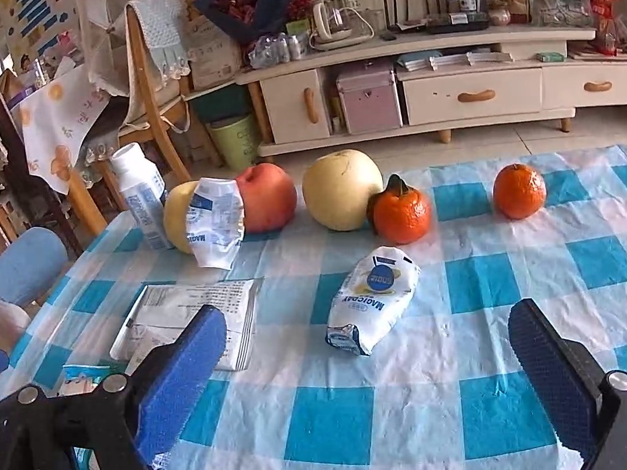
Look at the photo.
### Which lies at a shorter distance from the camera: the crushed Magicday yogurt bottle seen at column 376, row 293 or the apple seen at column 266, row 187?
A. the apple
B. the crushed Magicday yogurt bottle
B. the crushed Magicday yogurt bottle

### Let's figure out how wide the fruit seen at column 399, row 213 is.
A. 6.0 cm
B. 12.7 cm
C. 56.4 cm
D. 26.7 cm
A. 6.0 cm

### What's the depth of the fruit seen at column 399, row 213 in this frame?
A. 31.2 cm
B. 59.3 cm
A. 31.2 cm

